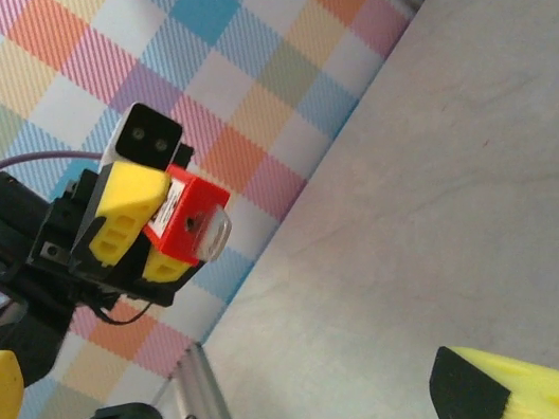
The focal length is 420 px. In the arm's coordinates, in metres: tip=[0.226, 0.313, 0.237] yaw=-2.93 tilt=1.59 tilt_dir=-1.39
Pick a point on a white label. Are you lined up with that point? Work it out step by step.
White label: pixel (157, 223)
Where the gripper would land, going straight down: below the picture
Error right in the picture ≈ -0.032 m
Error up in the picture ≈ 0.111 m
Picture right, in the arm's axes = (cos(yaw), sin(yaw)) = (cos(-2.93), sin(-2.93)) = (-0.978, -0.210)
Picture up, in the arm's axes = (-sin(yaw), cos(yaw)) = (0.210, -0.978)
Move = error right × picture right + error up × picture up = -0.032 × (-0.978, -0.210) + 0.111 × (0.210, -0.978) = (0.055, -0.102) m
Goal = tip + move = (0.226, 0.313) + (0.055, -0.102) = (0.281, 0.211) m
Length of the move = √(0.055² + (-0.102)²) = 0.116 m
Lined up (within 0.02 m)? 0.116 ≥ 0.02, so no
